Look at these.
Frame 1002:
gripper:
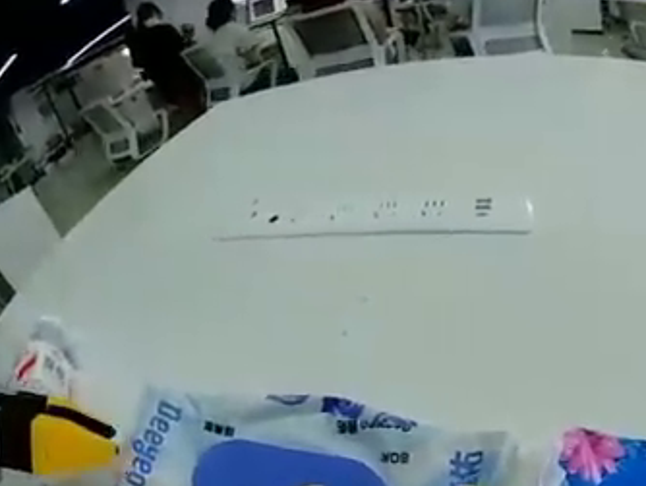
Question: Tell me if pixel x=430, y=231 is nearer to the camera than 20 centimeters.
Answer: Nope.

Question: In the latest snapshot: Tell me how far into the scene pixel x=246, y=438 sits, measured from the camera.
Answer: Roughly 20.4 centimeters from the viewpoint.

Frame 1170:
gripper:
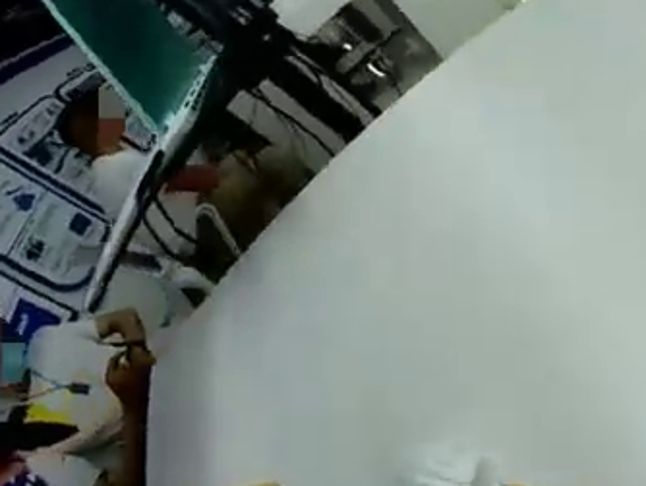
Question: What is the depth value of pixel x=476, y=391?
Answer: Somewhere near 17.2 centimeters.

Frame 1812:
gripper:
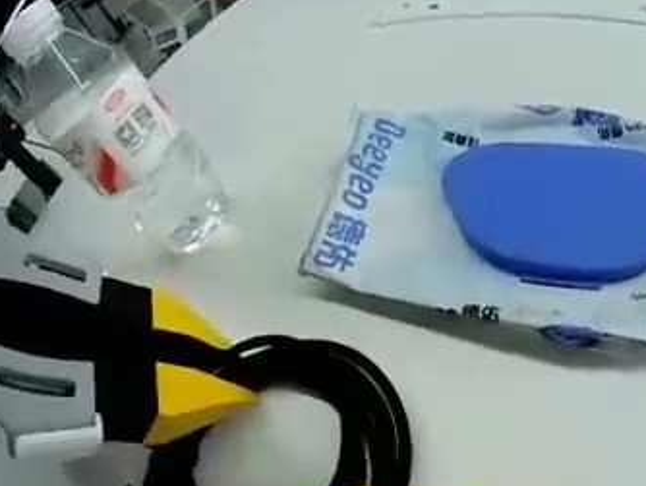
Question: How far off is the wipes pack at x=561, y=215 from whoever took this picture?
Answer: About 14.0 centimeters.

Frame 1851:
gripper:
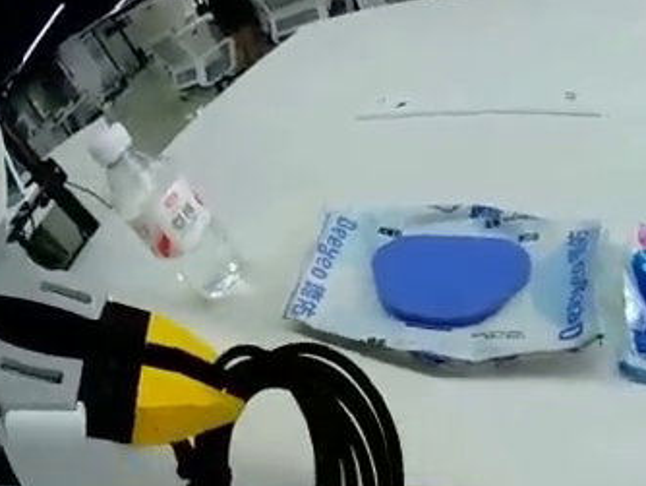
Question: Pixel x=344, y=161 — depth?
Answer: About 43.0 centimeters from the camera.

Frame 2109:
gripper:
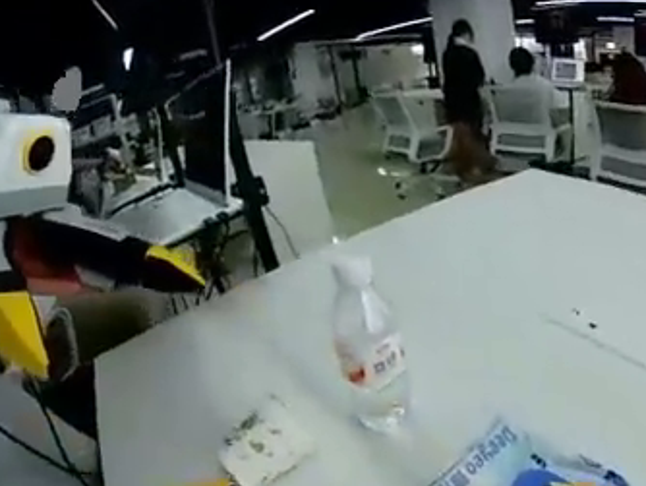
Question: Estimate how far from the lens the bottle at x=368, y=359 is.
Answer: Its depth is about 32.7 centimeters.

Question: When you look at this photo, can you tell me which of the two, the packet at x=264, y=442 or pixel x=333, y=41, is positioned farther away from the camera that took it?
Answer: Pixel x=333, y=41, I'd say.

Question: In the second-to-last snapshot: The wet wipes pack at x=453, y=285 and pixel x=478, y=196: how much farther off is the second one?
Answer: 6.2 centimeters, approximately.

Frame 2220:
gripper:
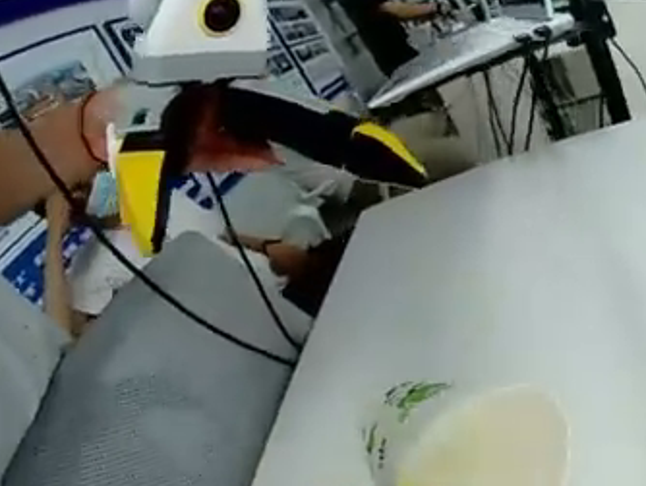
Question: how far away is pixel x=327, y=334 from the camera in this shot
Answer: It's 37.7 centimeters away.

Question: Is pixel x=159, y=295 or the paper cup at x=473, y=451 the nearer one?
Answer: The paper cup at x=473, y=451 is closer to the camera.

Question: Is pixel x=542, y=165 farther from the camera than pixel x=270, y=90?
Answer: Yep.

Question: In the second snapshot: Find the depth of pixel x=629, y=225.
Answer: Close to 15.1 centimeters.

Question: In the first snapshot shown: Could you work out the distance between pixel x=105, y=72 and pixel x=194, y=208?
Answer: roughly 536.4 centimeters

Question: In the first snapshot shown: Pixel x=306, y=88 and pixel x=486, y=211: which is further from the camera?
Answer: Pixel x=306, y=88 is farther.

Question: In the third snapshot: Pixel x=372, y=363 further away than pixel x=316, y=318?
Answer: Nope.

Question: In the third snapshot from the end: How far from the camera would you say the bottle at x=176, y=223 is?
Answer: The camera is 30.6 centimeters from the bottle at x=176, y=223.

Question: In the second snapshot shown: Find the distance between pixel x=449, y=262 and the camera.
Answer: About 22.8 centimeters.

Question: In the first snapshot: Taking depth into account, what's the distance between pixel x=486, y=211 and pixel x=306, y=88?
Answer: Straight line: 65.2 centimeters.

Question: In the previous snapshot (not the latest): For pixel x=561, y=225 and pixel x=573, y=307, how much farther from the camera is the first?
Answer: Around 23.6 centimeters deeper.

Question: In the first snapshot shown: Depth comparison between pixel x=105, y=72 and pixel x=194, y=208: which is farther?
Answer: pixel x=105, y=72

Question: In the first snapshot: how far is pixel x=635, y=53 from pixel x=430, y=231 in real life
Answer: It comes to 284.5 centimeters.

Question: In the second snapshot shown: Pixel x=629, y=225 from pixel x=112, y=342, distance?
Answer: Looks like 111.0 centimeters.

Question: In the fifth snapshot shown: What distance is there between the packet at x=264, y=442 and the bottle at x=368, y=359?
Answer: ~11.8 centimeters

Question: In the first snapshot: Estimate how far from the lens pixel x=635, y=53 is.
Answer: Approximately 191.8 centimeters.

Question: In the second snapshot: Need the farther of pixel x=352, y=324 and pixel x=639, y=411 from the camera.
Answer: Pixel x=352, y=324, I'd say.

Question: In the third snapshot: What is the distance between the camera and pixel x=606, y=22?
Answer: I'd say 23.5 centimeters.

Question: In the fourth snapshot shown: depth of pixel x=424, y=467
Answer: Looks like 18.9 centimeters.

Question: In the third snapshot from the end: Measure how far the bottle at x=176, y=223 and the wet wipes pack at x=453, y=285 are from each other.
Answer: I'd say 21.0 centimeters.

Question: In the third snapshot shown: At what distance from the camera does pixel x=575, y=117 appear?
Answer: Around 17.6 centimeters.

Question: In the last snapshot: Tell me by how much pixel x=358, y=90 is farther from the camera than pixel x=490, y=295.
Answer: 379.8 centimeters farther.

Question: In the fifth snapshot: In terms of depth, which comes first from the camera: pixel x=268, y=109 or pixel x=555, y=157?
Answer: Should be pixel x=555, y=157.

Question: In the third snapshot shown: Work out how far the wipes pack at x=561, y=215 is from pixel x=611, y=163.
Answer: They're about 4.2 centimeters apart.

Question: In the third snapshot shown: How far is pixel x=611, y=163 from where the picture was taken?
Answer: Looks like 14.4 centimeters.

